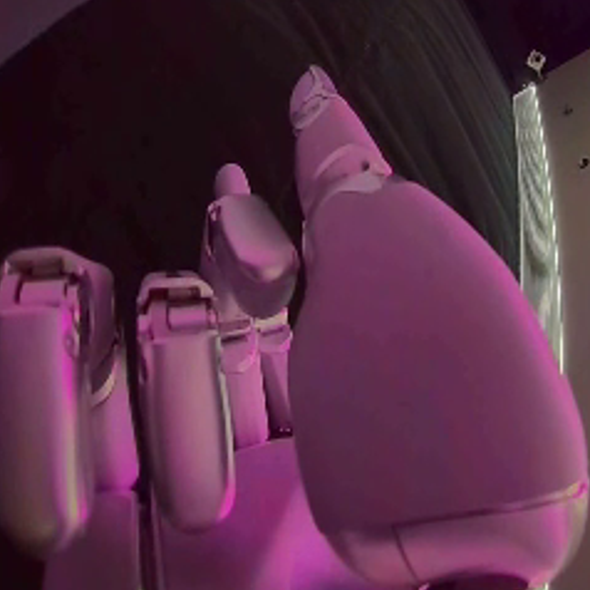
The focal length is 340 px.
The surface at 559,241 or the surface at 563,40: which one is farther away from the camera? The farther one is the surface at 563,40.
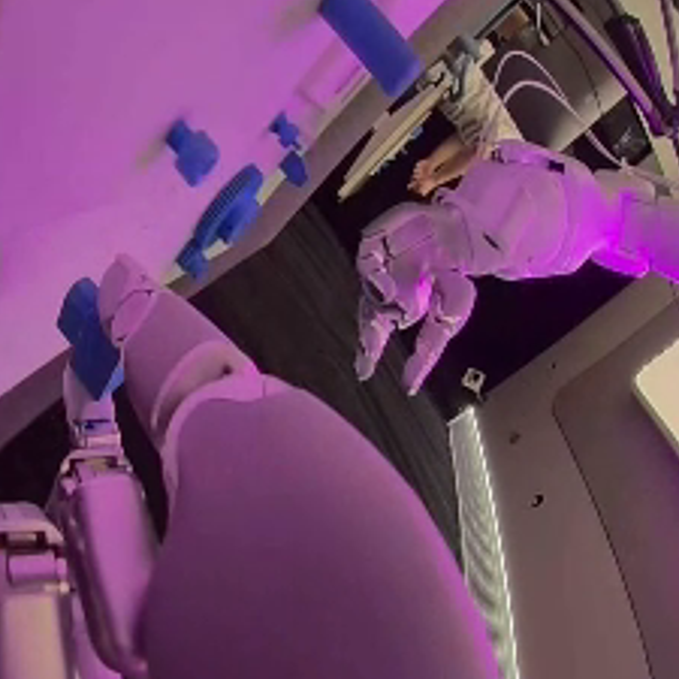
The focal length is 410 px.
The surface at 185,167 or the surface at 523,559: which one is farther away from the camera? The farther one is the surface at 523,559.
